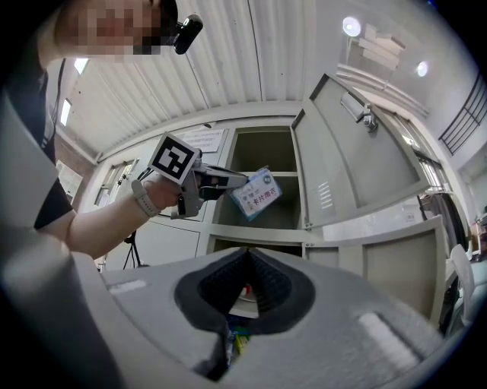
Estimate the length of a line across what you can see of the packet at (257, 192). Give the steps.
Real size ≈ 11.4 cm
Opposite edges: (239, 208), (274, 179)
Apparent size = √((274 - 239)² + (208 - 179)²) = 45 px
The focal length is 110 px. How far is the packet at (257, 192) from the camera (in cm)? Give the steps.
Depth = focal length · real size / apparent size = 110 · 11.4 / 45 = 27.9 cm
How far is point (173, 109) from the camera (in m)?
1.343
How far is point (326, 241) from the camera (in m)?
0.184
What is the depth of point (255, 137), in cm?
50.5
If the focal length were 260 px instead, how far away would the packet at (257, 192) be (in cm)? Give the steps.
Depth = focal length · real size / apparent size = 260 · 11.4 / 45 = 65.9 cm
